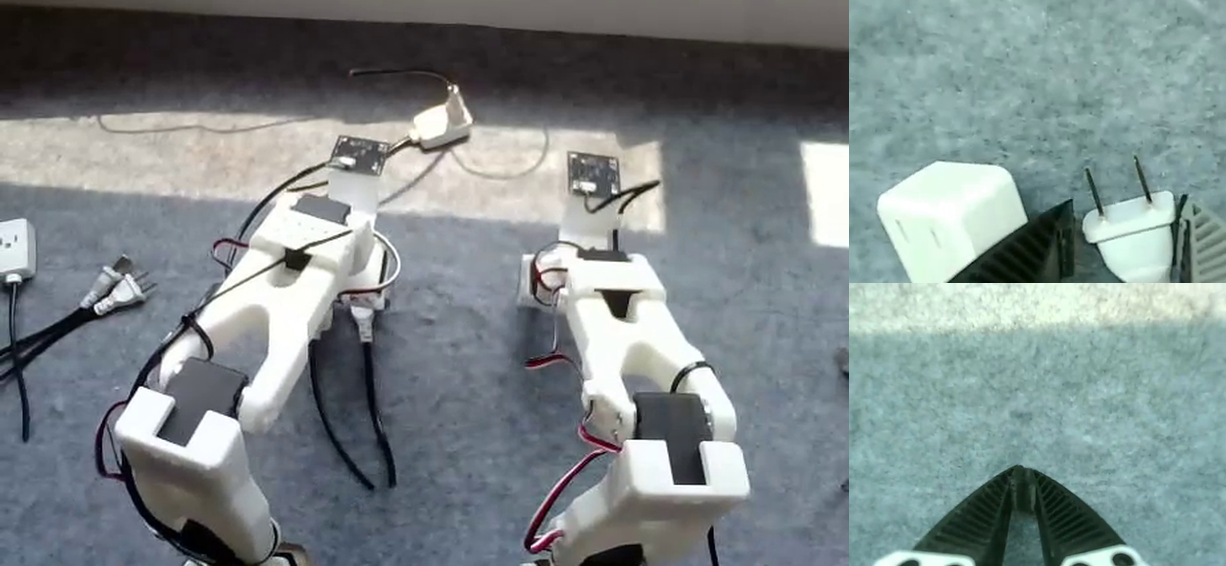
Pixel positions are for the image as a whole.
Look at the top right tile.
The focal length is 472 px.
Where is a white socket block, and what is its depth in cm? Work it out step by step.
Position in the image: (948, 215)
Edges: (896, 252), (1012, 177)
Size in pixels = √((1012 - 896)² + (252 - 177)²) = 138 px
Real size ≈ 3.3 cm
Depth = focal length × real size / size in pixels = 472 × 3.3 / 138 = 11.3 cm
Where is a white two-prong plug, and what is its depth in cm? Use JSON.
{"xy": [1134, 241], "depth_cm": 11.9}
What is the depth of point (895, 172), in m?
0.13
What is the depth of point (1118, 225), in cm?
11.8
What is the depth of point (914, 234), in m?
0.11
